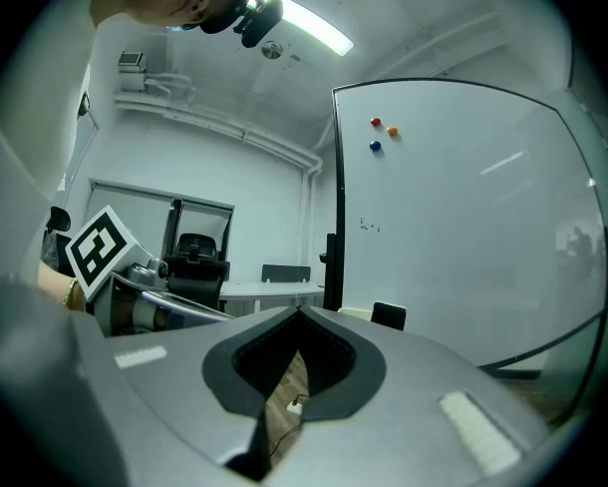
[request] So how far away from us is pixel <428, 304> in this picture? Use m.
[reply] ~0.25 m
[request] Say the depth of pixel <313, 233>. Use m.
[reply] ~2.64 m
[request] From where this photo was taken, how far away is pixel <314, 246>? Use m.
[reply] ~2.59 m
[request] depth from camera for pixel <235, 313>
Use m.
[reply] ~1.78 m
[request] Please report the distance between the lens and pixel <206, 171>. Use m.
[reply] ~1.75 m
[request] what depth is pixel <287, 276> at
Use m.
[reply] ~2.16 m
[request] What is the direct line distance between pixel <235, 313> and pixel <287, 276>? Use m.
[reply] ~0.87 m
